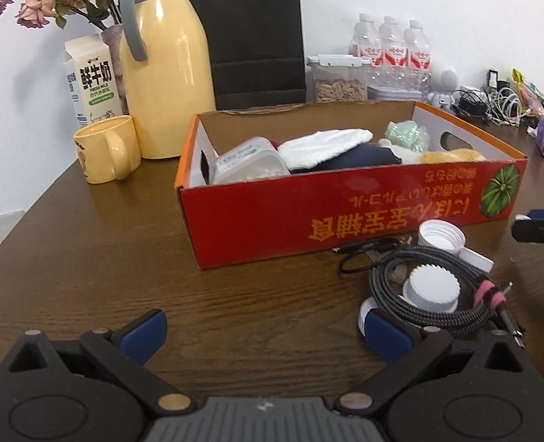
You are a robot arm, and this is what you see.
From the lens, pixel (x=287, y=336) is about 179 millimetres away.
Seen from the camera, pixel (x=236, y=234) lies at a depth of 219 millimetres.
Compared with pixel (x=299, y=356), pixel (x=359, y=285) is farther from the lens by 44 millimetres.
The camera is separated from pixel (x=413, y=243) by 237 millimetres.
